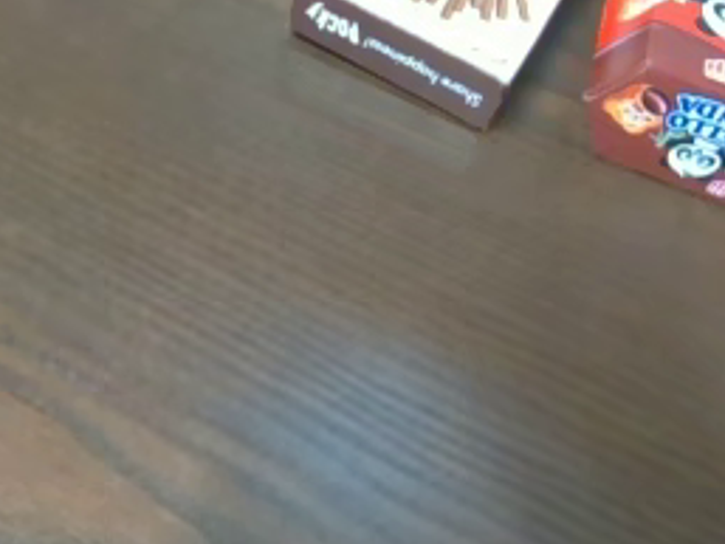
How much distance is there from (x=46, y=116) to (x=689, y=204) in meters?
0.205

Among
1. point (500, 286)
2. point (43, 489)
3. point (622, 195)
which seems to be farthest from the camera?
point (622, 195)

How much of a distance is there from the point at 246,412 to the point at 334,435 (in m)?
0.022

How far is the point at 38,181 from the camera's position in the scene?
0.833 feet

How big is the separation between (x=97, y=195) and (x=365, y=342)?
3.41 inches

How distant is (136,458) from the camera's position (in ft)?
0.701

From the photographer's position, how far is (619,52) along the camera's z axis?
298 mm

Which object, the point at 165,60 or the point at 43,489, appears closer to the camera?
the point at 43,489

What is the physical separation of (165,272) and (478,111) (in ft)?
0.379

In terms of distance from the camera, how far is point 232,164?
27.3 cm

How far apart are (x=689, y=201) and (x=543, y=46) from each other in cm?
7.8

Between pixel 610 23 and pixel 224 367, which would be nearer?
pixel 224 367

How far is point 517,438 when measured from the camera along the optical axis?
241mm

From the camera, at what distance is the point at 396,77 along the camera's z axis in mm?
302

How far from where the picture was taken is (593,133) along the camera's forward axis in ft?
0.996

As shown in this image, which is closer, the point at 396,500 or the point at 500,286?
the point at 396,500

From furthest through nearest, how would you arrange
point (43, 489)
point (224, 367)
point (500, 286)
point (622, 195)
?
point (622, 195), point (500, 286), point (224, 367), point (43, 489)

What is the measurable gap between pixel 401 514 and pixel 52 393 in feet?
0.294

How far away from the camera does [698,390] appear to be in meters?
0.263

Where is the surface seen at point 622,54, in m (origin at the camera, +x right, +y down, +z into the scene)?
(0.081, -0.069, 0.296)

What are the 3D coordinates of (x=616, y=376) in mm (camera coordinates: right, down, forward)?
(69, 29, 259)

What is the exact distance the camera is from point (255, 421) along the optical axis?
8.90 inches

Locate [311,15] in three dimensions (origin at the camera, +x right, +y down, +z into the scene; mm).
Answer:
(-17, -84, 299)
